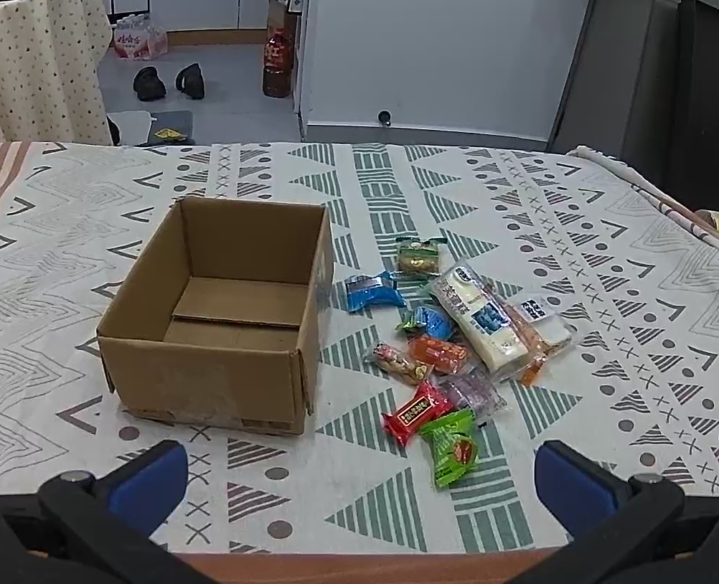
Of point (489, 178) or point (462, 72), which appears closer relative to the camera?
point (489, 178)

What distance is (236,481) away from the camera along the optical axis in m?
0.380

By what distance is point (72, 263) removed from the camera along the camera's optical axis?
0.563 meters

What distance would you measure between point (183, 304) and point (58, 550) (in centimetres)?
46.0

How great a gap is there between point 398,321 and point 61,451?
345mm

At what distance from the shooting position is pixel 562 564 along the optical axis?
6.4 centimetres

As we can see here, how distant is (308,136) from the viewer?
1.801 m

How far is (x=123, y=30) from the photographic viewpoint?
228.0cm

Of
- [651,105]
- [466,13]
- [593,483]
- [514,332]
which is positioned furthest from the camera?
[466,13]

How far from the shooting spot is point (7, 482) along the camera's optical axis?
1.113ft

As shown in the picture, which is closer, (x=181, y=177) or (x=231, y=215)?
(x=231, y=215)

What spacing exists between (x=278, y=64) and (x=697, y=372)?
1901mm

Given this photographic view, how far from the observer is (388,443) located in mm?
424

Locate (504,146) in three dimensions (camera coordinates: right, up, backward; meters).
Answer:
(0.540, 0.549, -1.893)

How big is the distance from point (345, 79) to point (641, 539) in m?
1.795

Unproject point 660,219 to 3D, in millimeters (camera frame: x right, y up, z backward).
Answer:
(465, 117, -728)

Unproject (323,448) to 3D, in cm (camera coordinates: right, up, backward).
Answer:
(-2.9, -12.5, -41.5)

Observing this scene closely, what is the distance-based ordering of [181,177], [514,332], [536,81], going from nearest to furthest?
[514,332] → [181,177] → [536,81]

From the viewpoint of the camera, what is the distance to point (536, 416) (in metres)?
0.456

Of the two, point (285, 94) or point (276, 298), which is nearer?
point (276, 298)

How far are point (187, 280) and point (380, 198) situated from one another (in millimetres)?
298

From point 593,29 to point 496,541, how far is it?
176.7 cm

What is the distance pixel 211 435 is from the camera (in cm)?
41.3
